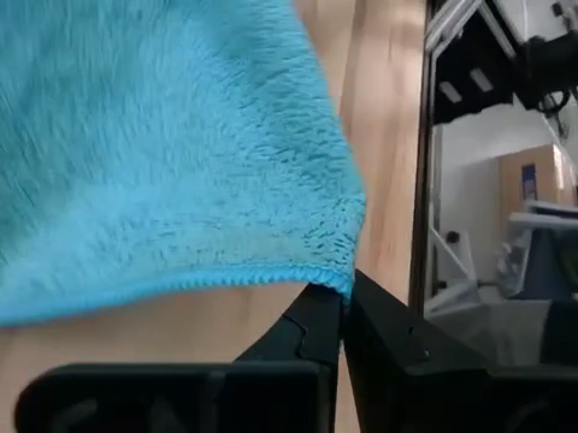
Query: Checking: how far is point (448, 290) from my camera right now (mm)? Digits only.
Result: 2068
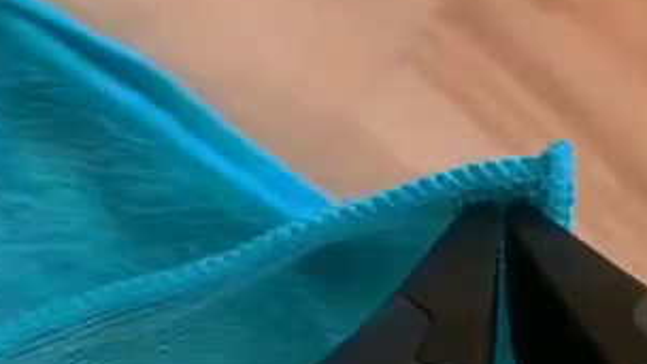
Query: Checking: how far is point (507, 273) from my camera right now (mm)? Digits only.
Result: 92
